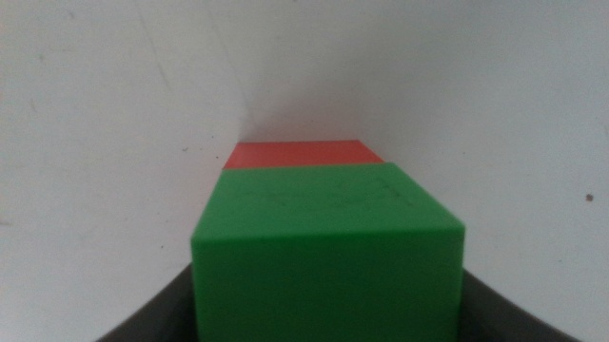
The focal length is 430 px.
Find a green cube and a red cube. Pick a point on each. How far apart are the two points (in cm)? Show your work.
Green cube: pixel (328, 248), depth ≈ 8.4 cm
Red cube: pixel (300, 154), depth ≈ 15.8 cm
Offset across the image ≈ 2.3 cm
Depth offset = 15.8 − 8.4 = 7.4 cm
Total distance = √(offset across the image² + depth offset²) = √(2.3² + 7.4²) = 7.7 cm
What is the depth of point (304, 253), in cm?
8.4
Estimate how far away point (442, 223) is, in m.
0.090
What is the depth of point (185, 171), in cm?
17.4
